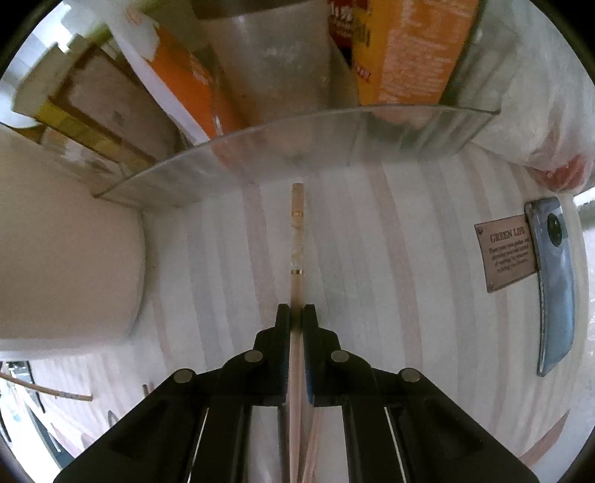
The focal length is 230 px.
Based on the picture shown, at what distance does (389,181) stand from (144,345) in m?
0.24

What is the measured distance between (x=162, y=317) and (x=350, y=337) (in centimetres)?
14.3

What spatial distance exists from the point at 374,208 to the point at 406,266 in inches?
1.74

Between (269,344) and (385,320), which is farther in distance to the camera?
(385,320)

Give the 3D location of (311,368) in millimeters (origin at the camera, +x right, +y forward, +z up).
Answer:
(6, 74, -41)

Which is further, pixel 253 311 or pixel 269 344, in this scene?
pixel 253 311

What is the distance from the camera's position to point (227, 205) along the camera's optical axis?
159mm

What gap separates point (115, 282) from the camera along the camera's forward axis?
129 millimetres

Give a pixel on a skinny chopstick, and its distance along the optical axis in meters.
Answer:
[296,238], 0.137 meters

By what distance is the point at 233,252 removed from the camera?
15.4 centimetres

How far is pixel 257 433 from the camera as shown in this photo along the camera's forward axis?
135mm

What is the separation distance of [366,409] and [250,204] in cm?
14.1

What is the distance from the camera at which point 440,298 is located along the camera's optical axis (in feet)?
0.43

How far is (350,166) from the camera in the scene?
5.90 inches

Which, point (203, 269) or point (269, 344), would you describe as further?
point (203, 269)

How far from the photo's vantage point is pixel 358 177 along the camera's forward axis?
0.490 ft

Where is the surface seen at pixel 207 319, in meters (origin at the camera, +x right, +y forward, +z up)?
(-0.063, 0.151, -0.048)

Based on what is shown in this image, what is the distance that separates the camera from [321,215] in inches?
5.87
